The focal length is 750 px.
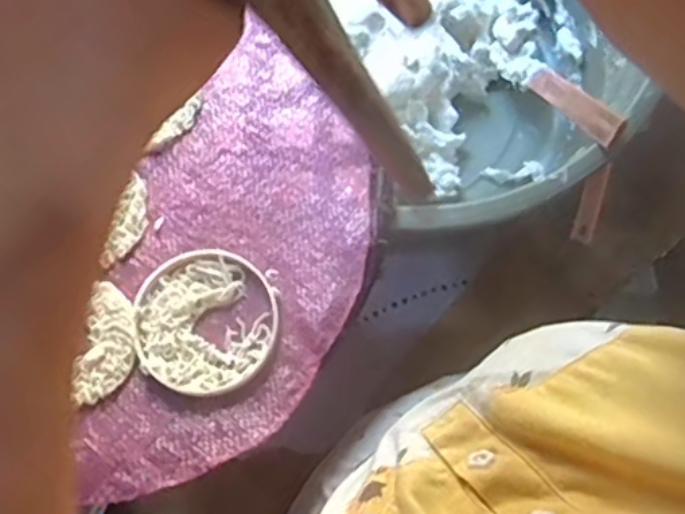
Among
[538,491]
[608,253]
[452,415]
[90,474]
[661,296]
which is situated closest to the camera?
[538,491]

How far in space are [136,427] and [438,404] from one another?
183mm

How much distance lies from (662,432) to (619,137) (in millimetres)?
264

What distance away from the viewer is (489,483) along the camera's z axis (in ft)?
1.007

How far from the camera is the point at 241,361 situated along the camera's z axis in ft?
1.469

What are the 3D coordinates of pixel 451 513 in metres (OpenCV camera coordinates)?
(0.045, 0.105, 0.306)

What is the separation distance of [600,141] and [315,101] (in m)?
0.195

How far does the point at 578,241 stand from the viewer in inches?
26.17

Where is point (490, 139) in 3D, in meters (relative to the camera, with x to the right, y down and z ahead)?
(0.139, -0.111, 0.700)

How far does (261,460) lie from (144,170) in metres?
0.259

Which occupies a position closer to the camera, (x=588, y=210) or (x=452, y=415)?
(x=452, y=415)

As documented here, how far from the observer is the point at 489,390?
33.7 cm

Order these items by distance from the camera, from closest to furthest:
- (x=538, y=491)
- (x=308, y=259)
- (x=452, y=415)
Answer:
(x=538, y=491)
(x=452, y=415)
(x=308, y=259)

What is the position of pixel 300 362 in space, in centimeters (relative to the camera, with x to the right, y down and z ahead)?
(-2.5, 6.3, 44.6)

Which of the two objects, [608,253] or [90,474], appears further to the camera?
[608,253]

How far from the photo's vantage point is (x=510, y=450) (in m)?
0.320

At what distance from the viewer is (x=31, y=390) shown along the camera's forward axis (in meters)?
0.203

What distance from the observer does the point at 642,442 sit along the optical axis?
275mm

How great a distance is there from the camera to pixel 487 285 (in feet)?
2.155

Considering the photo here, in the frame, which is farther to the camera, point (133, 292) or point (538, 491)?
point (133, 292)

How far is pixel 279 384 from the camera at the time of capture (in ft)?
1.449

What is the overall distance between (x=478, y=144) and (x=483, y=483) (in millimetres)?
444

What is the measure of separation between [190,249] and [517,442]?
25.0 centimetres
